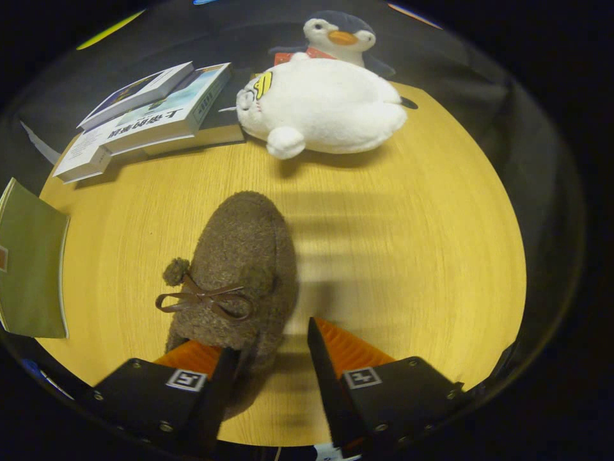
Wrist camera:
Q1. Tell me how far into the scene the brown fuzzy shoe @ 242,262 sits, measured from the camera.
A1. About 124 mm

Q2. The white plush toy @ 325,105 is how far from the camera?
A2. About 157 mm

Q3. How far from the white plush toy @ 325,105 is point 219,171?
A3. About 153 mm

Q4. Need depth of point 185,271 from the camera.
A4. About 122 mm

